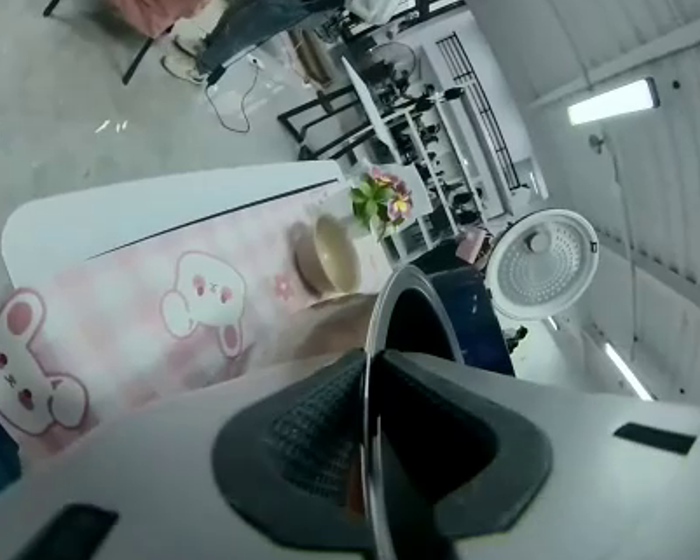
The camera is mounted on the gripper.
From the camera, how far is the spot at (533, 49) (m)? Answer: 2.02 m
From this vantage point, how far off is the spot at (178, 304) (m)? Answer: 0.19 m
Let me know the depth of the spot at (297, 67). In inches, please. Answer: 98 in
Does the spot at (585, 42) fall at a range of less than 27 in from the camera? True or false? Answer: false
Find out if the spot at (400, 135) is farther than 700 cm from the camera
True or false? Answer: false
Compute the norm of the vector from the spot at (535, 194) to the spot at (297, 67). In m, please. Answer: 3.85 m
